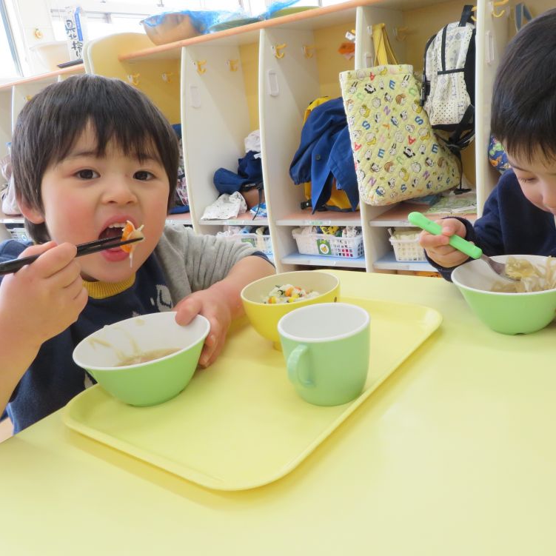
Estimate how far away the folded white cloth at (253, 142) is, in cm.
286.1
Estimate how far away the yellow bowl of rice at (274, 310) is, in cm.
76.1
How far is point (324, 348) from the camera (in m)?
0.54
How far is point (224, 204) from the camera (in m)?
2.73
